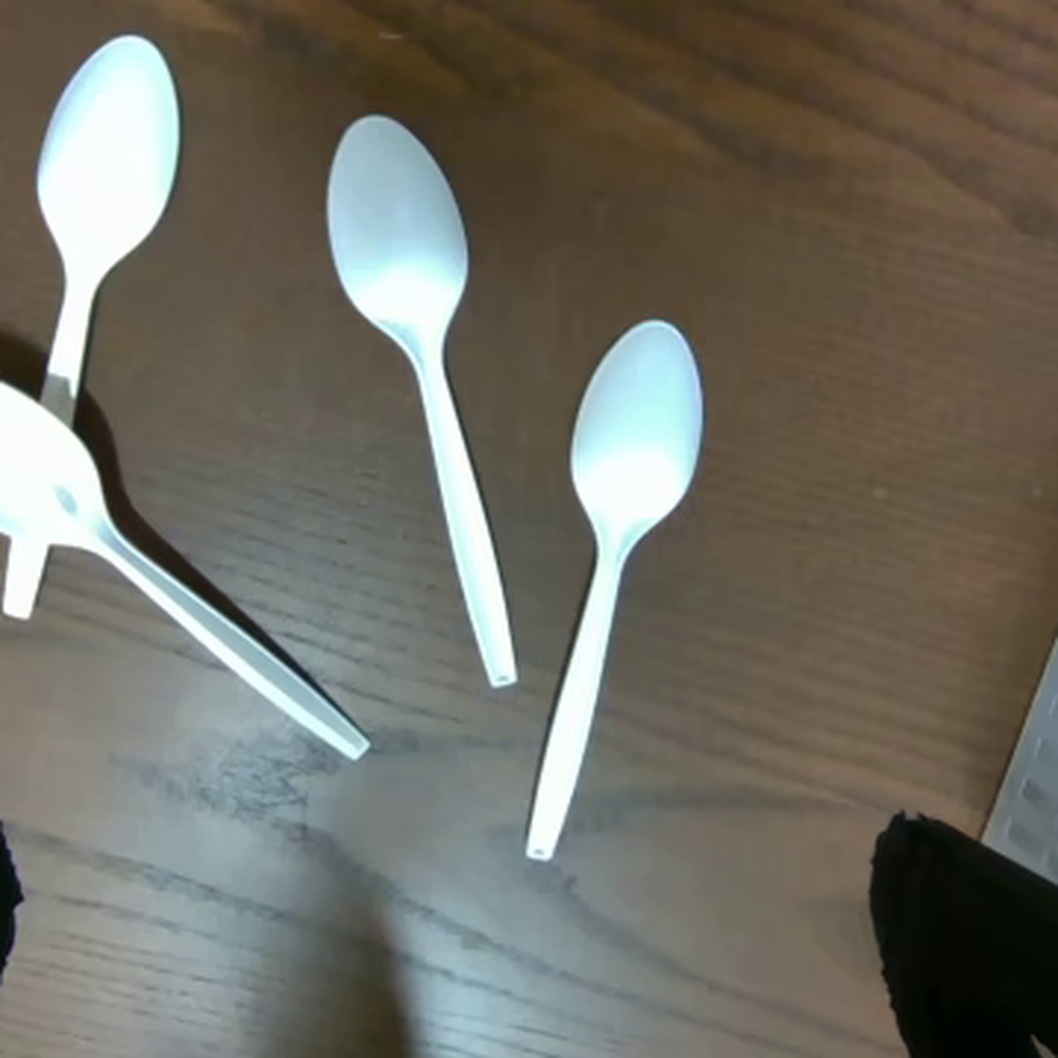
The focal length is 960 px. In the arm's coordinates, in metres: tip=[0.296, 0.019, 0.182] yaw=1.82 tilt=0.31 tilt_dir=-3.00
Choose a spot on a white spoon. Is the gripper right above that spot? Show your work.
White spoon: pixel (398, 233)
Going straight down, the gripper lands at: (408, 548)
Offset right in the picture ≈ -0.003 m
Offset up in the picture ≈ 0.090 m
Picture right, in the arm's axes = (cos(yaw), sin(yaw)) = (cos(1.82), sin(1.82)) = (-0.247, 0.969)
Picture up, in the arm's axes = (-sin(yaw), cos(yaw)) = (-0.969, -0.247)
Move = offset right × picture right + offset up × picture up = -0.003 × (-0.247, 0.969) + 0.090 × (-0.969, -0.247) = (-0.086, -0.025) m
Target = tip + move = (0.296, 0.019) + (-0.086, -0.025) = (0.210, -0.006) m
Distance to move = √((-0.086)² + (-0.025)²) = 0.090 m
Lined up (within 0.02 m)? 0.090 ≥ 0.02, so no
